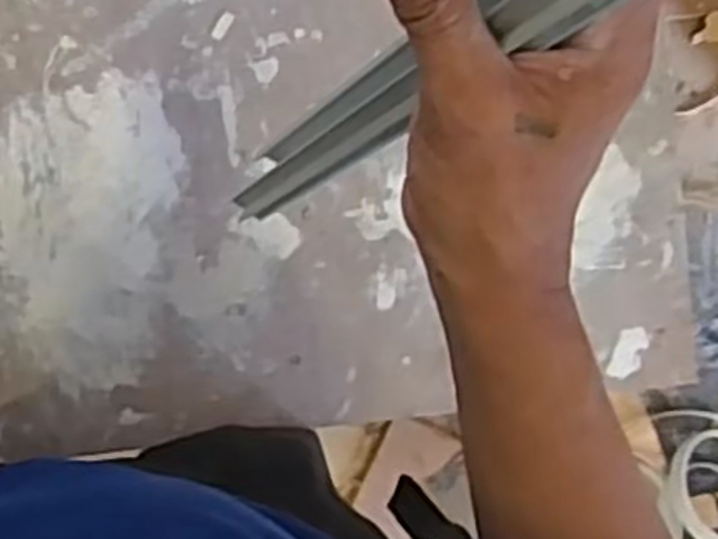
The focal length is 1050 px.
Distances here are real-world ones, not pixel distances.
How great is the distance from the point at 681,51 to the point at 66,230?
0.969m

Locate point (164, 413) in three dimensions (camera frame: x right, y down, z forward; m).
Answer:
(-0.144, 0.106, 0.774)

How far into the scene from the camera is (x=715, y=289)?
4.679 feet

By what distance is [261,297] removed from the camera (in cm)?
78.4

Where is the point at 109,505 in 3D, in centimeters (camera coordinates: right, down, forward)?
(-9.2, 8.6, 38.7)

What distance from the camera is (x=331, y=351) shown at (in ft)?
2.609

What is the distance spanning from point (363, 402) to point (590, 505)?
447 millimetres

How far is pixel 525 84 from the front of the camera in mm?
320

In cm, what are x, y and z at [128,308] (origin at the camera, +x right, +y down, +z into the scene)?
(-17.0, 2.9, 76.4)

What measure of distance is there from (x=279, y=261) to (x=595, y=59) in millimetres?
485

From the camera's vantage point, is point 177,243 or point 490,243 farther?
point 177,243

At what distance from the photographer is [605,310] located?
826 mm

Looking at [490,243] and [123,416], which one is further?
[123,416]

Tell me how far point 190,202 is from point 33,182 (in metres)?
0.115

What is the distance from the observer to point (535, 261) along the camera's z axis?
33.9 centimetres

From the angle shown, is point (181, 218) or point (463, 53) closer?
point (463, 53)

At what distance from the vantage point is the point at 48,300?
757mm

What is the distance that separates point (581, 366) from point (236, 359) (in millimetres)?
458

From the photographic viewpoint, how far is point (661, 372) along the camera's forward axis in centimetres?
83.6

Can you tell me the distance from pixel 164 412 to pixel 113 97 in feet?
0.768

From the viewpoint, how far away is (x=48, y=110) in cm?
74.7
